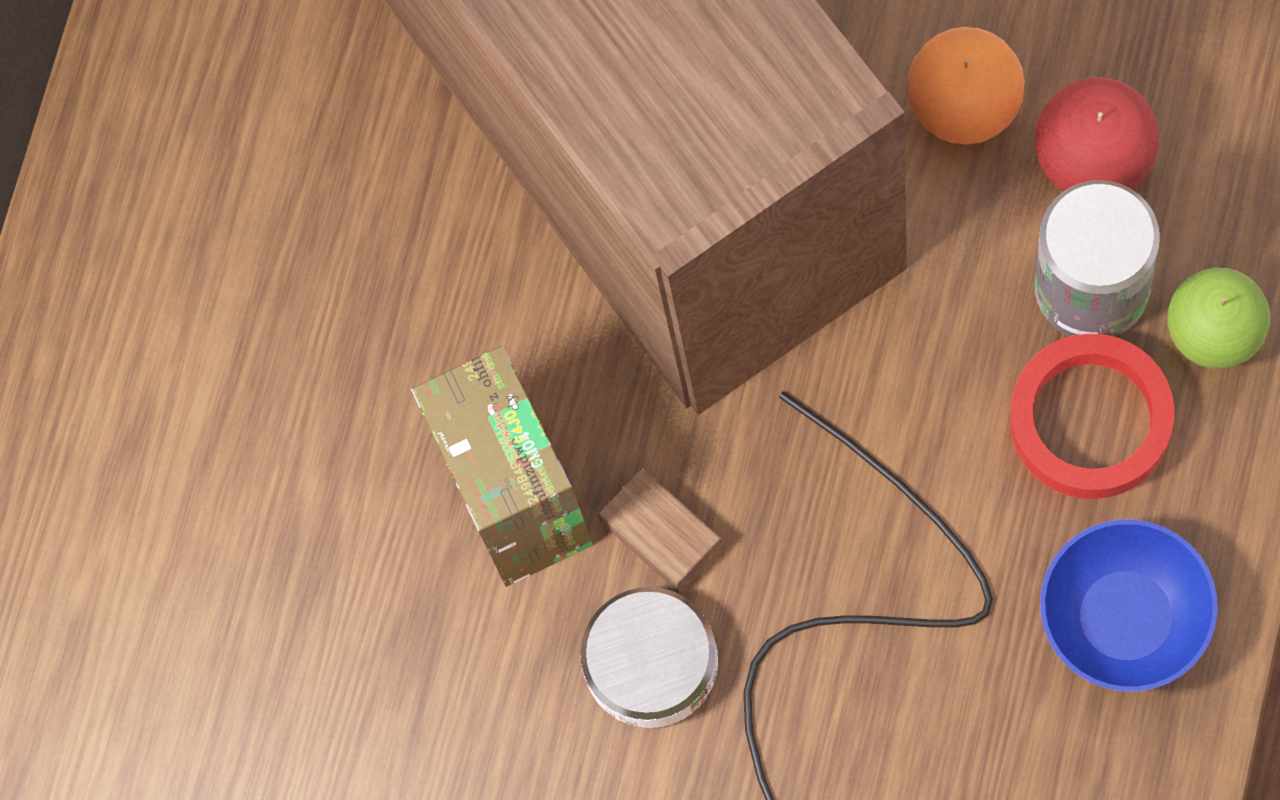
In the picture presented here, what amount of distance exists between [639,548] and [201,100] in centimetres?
43.7

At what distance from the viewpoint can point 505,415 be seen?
2.23 metres

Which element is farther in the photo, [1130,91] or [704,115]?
[1130,91]

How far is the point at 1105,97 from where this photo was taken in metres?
2.34

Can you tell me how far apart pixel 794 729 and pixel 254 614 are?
1.165 ft

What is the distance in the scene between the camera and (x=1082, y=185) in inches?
90.05

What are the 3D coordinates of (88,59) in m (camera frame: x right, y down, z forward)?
(-0.371, -0.229, 2.478)

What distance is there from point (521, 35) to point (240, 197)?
0.37 meters

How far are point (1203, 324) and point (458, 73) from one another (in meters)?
0.50

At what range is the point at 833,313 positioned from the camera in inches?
93.51

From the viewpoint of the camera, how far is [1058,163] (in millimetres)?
2348

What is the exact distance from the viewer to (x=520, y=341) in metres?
2.40

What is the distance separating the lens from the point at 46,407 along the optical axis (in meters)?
2.41

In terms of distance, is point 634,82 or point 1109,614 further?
point 1109,614

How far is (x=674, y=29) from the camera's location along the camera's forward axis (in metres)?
2.14

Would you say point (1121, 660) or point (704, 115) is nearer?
point (704, 115)

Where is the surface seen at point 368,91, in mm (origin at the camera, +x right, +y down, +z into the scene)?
(-181, -206, 2457)
